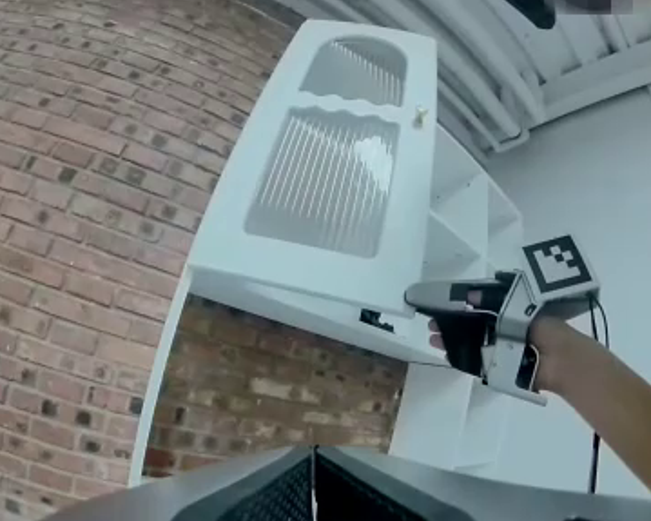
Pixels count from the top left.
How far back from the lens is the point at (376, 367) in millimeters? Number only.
872
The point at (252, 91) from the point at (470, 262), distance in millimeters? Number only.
871
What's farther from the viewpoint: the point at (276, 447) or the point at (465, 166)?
point at (465, 166)
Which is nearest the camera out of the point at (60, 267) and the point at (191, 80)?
point at (60, 267)
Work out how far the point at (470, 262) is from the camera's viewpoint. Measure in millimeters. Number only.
780
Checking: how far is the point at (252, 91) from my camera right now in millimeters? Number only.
845
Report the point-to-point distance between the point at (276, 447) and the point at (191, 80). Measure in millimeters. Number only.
1119
